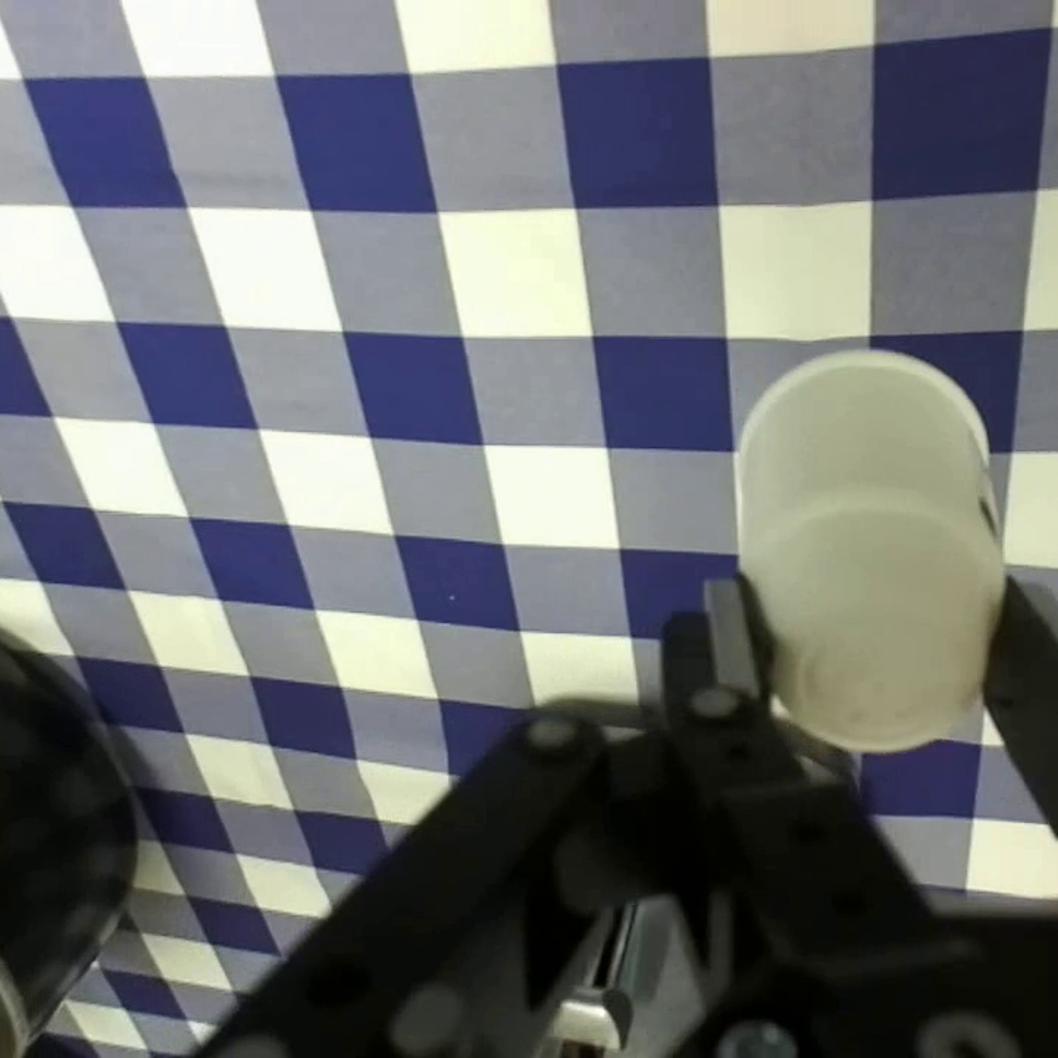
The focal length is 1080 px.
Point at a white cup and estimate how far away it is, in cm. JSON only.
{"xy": [870, 542], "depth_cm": 14.9}
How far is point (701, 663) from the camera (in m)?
0.148
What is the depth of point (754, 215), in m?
0.317
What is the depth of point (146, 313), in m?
0.381
